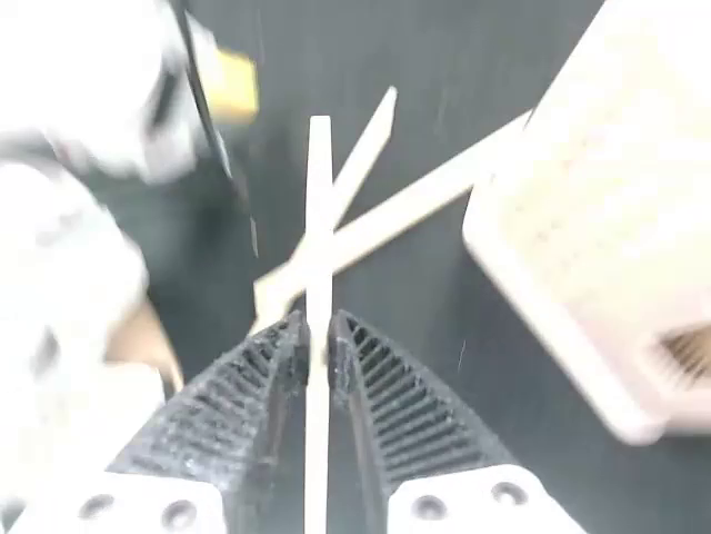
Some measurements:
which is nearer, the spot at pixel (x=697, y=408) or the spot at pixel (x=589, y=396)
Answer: spot at pixel (x=697, y=408)
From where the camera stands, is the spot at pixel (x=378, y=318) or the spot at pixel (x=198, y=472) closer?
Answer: spot at pixel (x=198, y=472)
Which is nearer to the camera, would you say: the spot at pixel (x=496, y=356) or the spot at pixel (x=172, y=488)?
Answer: spot at pixel (x=172, y=488)
